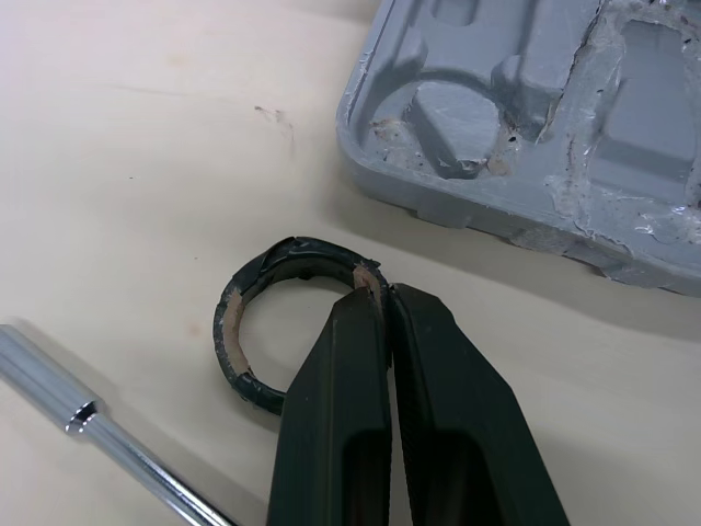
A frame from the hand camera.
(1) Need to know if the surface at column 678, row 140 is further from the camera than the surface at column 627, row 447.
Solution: Yes
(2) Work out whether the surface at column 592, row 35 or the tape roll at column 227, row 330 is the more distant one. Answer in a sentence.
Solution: The surface at column 592, row 35 is further.
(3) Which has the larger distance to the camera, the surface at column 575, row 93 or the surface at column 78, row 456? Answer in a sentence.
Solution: The farther one is the surface at column 575, row 93.
